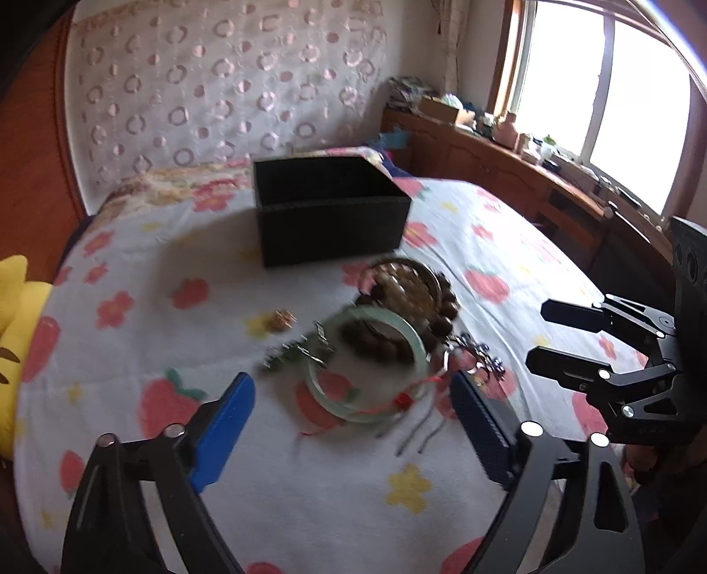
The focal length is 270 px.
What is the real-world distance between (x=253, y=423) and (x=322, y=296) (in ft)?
0.349

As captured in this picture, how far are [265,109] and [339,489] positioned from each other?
211.8 cm

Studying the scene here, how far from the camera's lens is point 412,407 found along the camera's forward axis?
150 mm

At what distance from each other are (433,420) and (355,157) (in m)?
0.281

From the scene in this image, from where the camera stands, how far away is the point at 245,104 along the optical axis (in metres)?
1.423

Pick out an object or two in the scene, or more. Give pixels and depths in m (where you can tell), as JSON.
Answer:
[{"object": "open black box", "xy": [332, 220], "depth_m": 0.204}, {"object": "pale green jade bangle", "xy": [353, 415]}, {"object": "cluttered wooden cabinet", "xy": [507, 176], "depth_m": 1.167}]

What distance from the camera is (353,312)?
0.171m

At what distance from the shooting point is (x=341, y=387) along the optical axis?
15.5cm

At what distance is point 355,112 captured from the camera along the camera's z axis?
1772mm

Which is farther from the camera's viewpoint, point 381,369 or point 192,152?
point 192,152

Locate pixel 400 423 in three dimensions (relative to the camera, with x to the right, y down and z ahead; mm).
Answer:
(27, 70, 143)

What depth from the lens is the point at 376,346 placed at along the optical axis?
168 mm

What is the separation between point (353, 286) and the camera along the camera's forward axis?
21.6 centimetres

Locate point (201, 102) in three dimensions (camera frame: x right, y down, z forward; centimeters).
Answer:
(-102.2, -133.6, 125.4)

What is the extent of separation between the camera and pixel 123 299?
174 mm

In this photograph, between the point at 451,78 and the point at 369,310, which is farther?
the point at 451,78

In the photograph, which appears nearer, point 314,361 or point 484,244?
point 314,361

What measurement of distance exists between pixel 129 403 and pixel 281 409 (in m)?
0.104
